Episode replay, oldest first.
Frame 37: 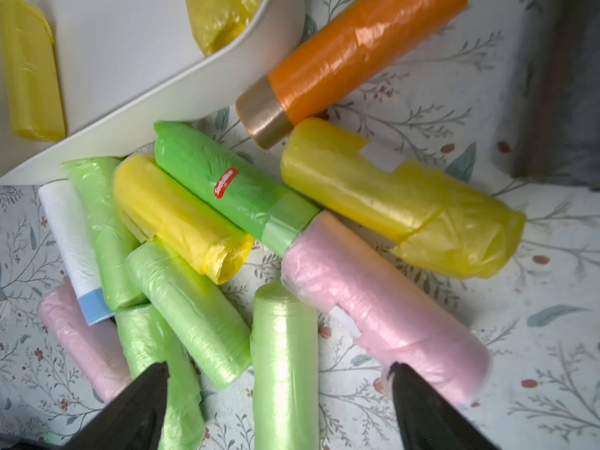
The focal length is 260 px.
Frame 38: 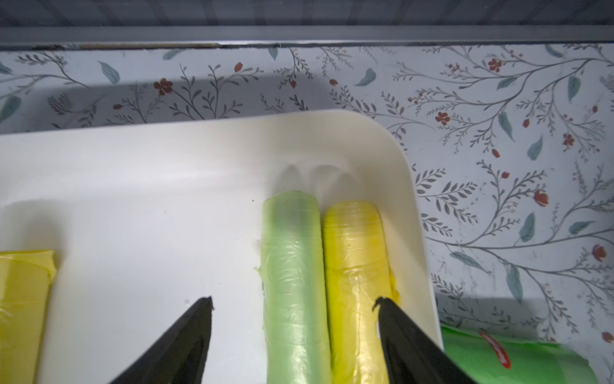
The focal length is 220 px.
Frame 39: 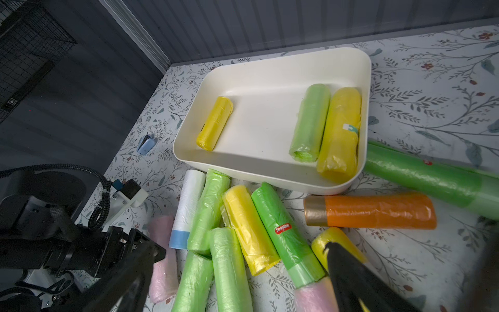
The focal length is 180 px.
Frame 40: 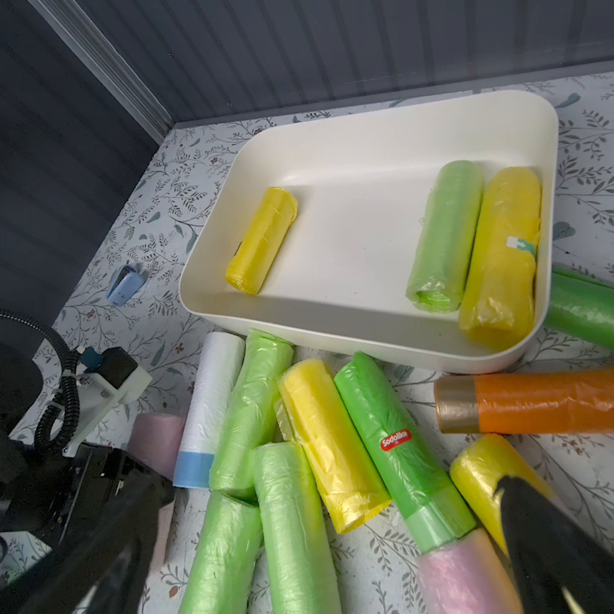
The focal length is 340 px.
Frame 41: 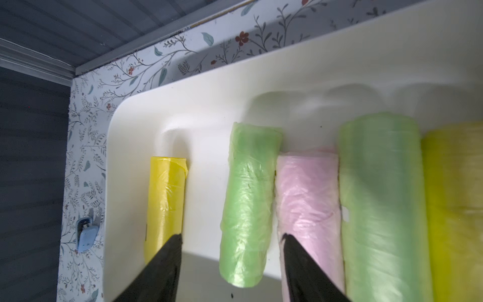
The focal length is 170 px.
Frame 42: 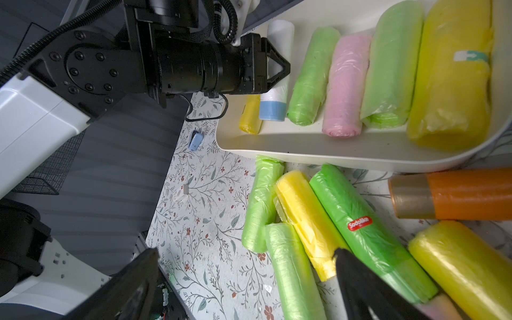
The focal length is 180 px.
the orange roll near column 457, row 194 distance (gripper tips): 19.3 cm
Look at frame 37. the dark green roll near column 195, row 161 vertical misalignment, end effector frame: 4.0 cm up
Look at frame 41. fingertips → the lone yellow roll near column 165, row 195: 14.4 cm
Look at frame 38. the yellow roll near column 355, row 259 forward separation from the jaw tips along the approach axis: 5.8 cm
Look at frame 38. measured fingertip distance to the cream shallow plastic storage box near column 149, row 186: 18.0 cm
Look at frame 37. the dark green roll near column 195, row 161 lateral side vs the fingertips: left
